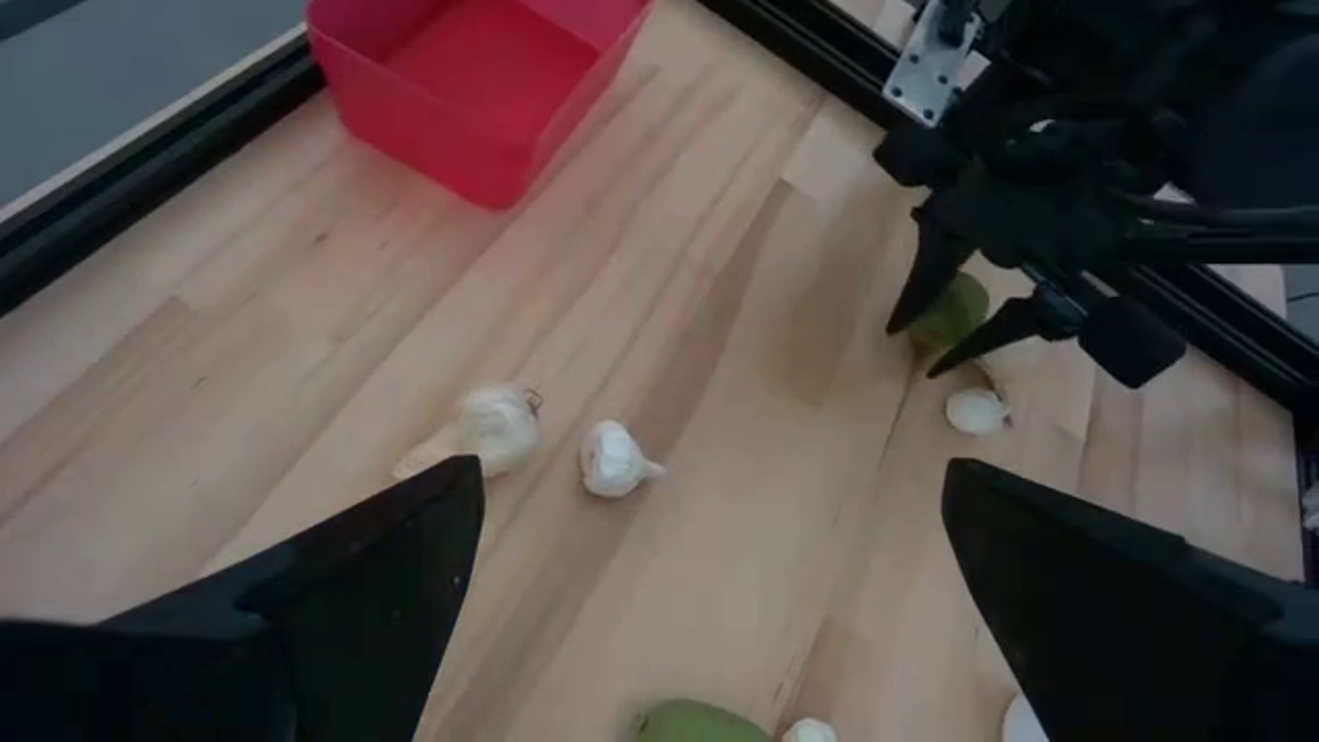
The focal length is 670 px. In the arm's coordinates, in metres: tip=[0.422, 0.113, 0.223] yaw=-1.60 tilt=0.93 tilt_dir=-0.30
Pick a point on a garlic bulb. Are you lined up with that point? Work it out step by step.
Garlic bulb: pixel (615, 466)
Where the gripper would land if lowered straight down: (522, 663)
Gap right in the image ≈ 0.029 m
Gap up in the image ≈ 0.083 m
Image right, in the arm's axes = (cos(yaw), sin(yaw)) = (cos(-1.60), sin(-1.60)) = (-0.029, -1.000)
Image up, in the arm's axes = (-sin(yaw), cos(yaw)) = (1.000, -0.029)
Move = gap right * image right + gap up * image up = 0.029 * (-0.029, -1.000) + 0.083 * (1.000, -0.029) = (0.082, -0.031) m
New position = tip + move = (0.422, 0.113) + (0.082, -0.031) = (0.504, 0.082) m
Length of the move = sqrt(0.082^2 + (-0.031)^2) = 0.088 m
Lined up (within 0.02 m)? 0.088 >= 0.02, so no
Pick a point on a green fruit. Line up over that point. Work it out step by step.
Green fruit: pixel (955, 316)
Where the gripper would land if lowered straight down: (522, 663)
Gap right in the image ≈ 0.239 m
Gap up in the image ≈ 0.206 m
Image right, in the arm's axes = (cos(yaw), sin(yaw)) = (cos(-1.60), sin(-1.60)) = (-0.029, -1.000)
Image up, in the arm's axes = (-sin(yaw), cos(yaw)) = (1.000, -0.029)
Move = gap right * image right + gap up * image up = 0.239 * (-0.029, -1.000) + 0.206 * (1.000, -0.029) = (0.199, -0.245) m
New position = tip + move = (0.422, 0.113) + (0.199, -0.245) = (0.621, -0.132) m
Length of the move = sqrt(0.199^2 + (-0.245)^2) = 0.316 m
Lined up before moving (within 0.02 m)? 0.316 >= 0.02, so no
